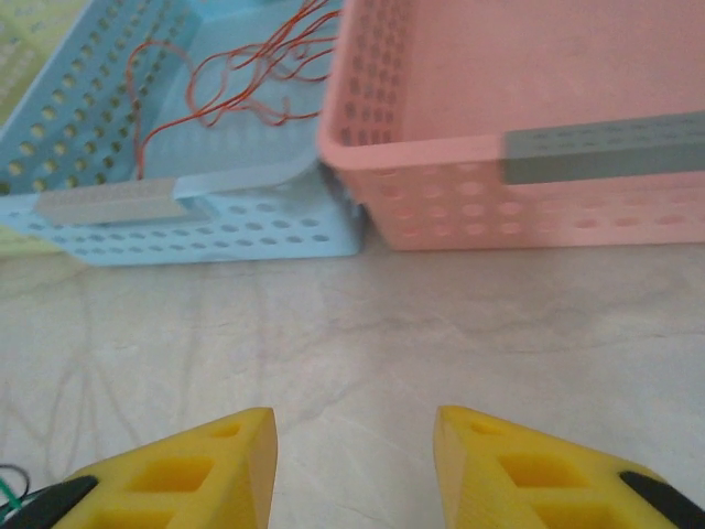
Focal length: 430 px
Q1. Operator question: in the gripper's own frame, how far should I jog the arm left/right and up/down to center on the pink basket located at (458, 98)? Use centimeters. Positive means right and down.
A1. [6.4, -4.8]

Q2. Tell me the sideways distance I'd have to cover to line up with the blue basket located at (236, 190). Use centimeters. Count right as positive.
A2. -4.5

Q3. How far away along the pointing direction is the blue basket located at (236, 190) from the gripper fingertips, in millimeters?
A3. 94

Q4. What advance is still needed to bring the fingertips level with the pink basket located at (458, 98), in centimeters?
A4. 21.0

